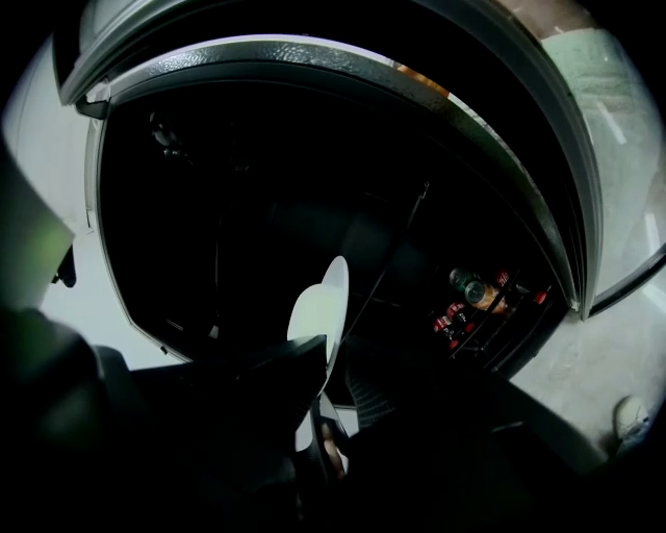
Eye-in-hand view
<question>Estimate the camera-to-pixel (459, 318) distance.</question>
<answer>34.8 centimeters</answer>
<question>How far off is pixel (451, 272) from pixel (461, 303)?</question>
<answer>9.4 centimeters</answer>
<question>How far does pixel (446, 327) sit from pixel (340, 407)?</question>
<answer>36.9 centimeters</answer>
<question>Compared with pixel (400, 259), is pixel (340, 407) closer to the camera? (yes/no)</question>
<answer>yes</answer>
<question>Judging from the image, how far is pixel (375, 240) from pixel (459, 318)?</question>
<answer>31.6 centimeters</answer>
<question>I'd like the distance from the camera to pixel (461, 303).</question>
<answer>35.3 centimeters</answer>
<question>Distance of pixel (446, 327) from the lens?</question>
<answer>37.5 centimeters</answer>
